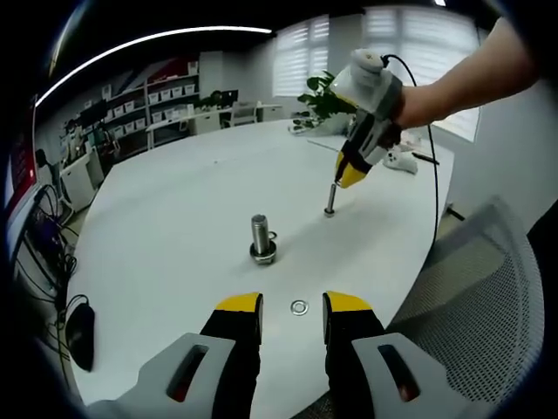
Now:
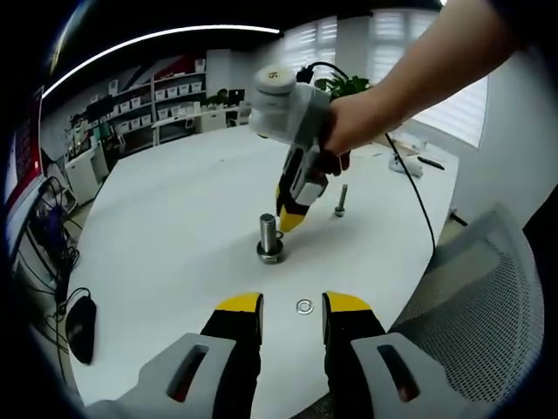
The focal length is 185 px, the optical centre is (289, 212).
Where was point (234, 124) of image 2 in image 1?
[228, 125]
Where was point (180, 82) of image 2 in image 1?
[173, 85]
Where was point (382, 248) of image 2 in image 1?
[377, 246]
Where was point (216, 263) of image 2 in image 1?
[210, 265]
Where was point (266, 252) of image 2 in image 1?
[259, 254]
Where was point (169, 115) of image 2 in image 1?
[163, 118]
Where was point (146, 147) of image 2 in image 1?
[140, 151]
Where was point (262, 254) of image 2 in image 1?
[256, 256]
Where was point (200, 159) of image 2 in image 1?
[194, 161]
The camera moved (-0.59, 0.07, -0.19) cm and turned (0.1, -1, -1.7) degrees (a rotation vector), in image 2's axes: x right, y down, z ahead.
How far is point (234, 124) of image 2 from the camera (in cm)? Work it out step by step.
In image 1: (228, 125)
Lens distortion: too large to triangulate
Estimated depth ≈ 286.3 cm
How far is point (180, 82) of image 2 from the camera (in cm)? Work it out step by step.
In image 1: (173, 85)
Lens distortion: too large to triangulate
Estimated depth ≈ 380.2 cm
